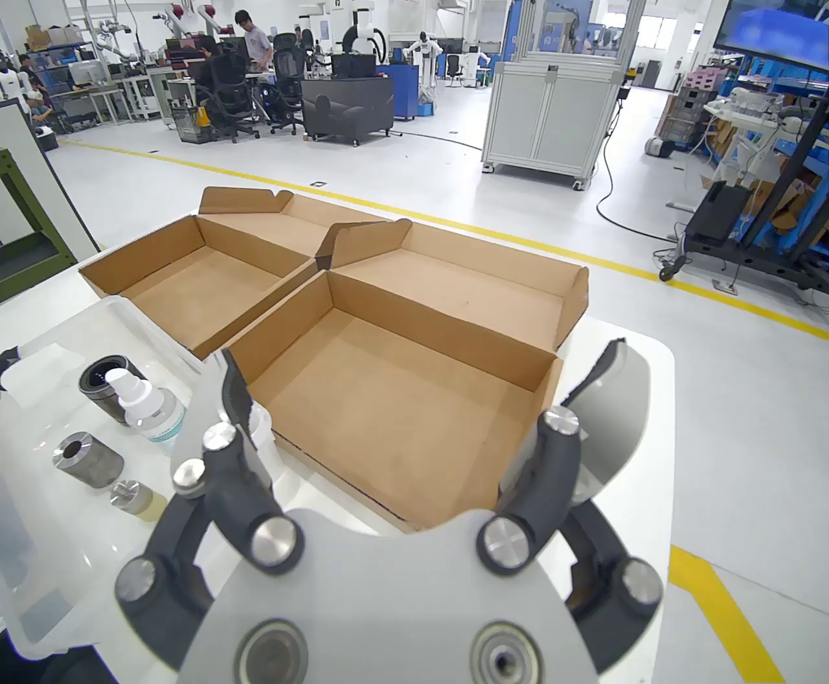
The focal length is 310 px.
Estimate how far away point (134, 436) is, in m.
0.335
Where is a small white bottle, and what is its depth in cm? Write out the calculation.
Location: (153, 409)
Opposite edges: (129, 425), (157, 388)
Size in the image = √((157 - 129)² + (425 - 388)²) = 46 px
True size ≈ 3.7 cm
Distance from the camera = focal length · true size / size in the image = 310 · 3.7 / 46 = 24.9 cm
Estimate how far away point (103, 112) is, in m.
3.948
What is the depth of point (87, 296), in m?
0.510
